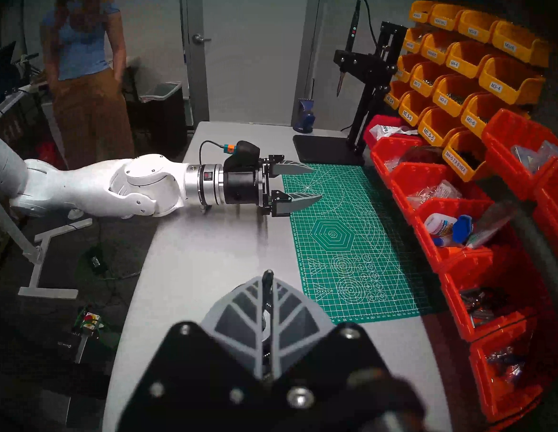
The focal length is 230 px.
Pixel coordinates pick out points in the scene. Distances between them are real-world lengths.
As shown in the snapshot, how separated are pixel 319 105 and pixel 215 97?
1004 millimetres

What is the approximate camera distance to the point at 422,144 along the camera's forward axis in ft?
1.605

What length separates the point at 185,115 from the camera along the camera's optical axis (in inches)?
87.87

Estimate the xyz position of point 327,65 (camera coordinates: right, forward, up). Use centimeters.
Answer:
(37.6, 169.6, 115.7)

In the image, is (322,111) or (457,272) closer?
(457,272)

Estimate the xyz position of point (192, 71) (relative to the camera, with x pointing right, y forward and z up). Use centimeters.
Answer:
(-77.4, 194.1, 131.7)

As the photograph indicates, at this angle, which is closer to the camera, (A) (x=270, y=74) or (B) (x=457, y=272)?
(B) (x=457, y=272)

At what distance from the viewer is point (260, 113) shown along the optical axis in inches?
89.70

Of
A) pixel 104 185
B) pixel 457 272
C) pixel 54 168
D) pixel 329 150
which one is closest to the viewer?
pixel 457 272

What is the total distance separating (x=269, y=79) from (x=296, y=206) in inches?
82.00

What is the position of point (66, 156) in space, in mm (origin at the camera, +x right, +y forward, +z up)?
(-1305, 1188, 376)

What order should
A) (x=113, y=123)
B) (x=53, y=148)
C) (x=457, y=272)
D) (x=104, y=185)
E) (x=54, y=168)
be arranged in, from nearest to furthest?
(x=457, y=272) → (x=104, y=185) → (x=54, y=168) → (x=113, y=123) → (x=53, y=148)

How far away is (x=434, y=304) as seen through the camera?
392 millimetres

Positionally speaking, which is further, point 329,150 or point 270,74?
point 270,74

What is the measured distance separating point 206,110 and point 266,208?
2.223m

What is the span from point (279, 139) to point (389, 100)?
0.340 meters

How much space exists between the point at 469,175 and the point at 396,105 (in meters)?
0.312

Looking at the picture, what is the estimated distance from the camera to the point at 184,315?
331mm

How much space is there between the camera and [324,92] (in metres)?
1.764

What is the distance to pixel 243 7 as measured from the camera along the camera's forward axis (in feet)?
5.268

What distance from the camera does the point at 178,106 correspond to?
2.017 m

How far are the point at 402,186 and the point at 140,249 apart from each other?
1511 millimetres

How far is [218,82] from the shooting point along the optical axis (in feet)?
6.664
